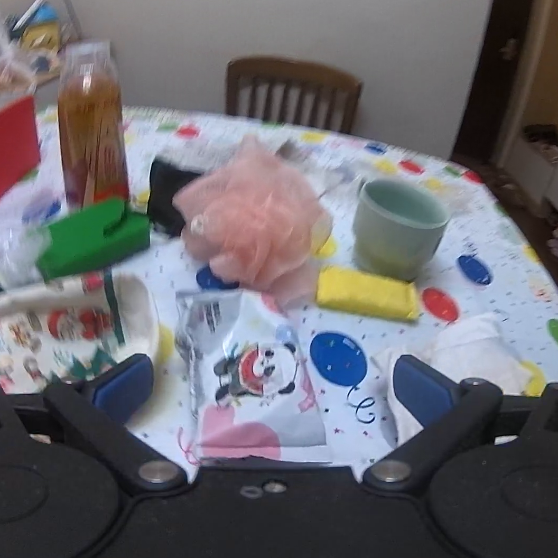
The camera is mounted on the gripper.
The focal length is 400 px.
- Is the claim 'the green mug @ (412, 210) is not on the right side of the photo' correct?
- no
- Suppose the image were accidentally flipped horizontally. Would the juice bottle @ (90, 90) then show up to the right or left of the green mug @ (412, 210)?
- right
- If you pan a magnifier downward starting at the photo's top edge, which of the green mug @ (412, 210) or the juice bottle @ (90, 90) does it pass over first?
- the juice bottle
